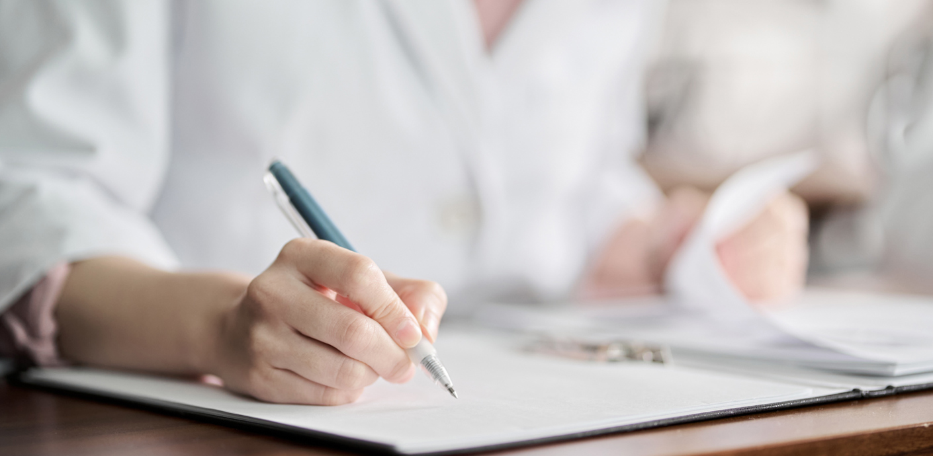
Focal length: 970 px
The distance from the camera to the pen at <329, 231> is 44.3 centimeters.
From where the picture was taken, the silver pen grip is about 39.9 centimeters away.
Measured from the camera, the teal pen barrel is 44.5 centimeters away.
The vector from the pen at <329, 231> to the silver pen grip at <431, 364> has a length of 8.5 centimeters.
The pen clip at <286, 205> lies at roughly 45.0 centimeters from the camera.
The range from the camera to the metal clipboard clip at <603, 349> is 50.8 centimeters.
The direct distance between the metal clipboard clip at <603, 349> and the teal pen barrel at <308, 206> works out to 17.4 centimeters.
